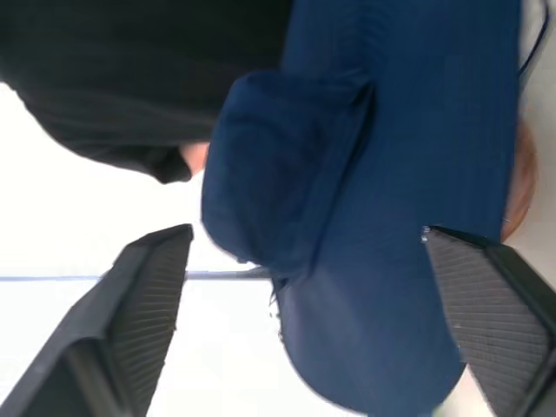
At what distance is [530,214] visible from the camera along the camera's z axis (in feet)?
0.859

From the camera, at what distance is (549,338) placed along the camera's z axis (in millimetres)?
59

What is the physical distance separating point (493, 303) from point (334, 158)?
16.9cm

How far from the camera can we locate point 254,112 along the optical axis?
229mm

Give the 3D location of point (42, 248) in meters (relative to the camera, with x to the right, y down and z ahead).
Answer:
(-0.626, 0.105, 0.898)

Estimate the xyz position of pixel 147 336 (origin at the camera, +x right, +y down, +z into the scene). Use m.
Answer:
(-0.028, 0.027, 0.073)

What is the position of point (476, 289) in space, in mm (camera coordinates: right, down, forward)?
(46, 19, 79)

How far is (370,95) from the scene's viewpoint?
0.725 ft

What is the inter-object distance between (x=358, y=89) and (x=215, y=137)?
0.101 meters

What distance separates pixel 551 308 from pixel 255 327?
32.17 inches

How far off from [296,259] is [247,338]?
63.0 centimetres

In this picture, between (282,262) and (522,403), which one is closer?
(522,403)

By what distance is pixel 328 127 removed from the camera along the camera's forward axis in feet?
0.778

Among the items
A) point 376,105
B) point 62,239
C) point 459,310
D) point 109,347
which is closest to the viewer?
point 109,347

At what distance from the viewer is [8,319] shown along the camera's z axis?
2.626 ft

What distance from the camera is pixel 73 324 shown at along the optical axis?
2.41 inches

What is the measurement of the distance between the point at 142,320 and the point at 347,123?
197 mm

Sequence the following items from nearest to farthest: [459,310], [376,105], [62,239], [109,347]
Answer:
[109,347], [459,310], [376,105], [62,239]

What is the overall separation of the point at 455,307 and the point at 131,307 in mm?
79

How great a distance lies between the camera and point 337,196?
0.764 ft

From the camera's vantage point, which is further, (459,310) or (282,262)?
(282,262)

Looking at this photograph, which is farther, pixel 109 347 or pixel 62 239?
pixel 62 239

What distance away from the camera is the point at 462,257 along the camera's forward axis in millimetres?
85
